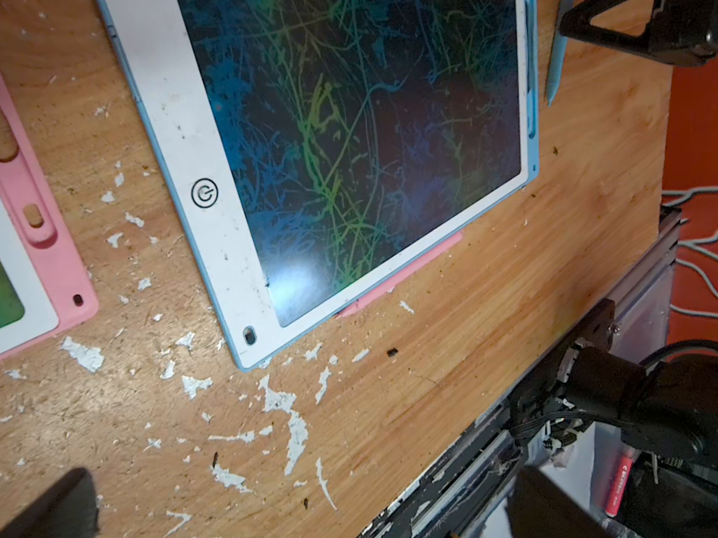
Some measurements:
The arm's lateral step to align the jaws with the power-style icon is 45 millimetres left.
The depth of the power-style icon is 191 millimetres.
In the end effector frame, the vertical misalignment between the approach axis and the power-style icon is 25 millimetres up.
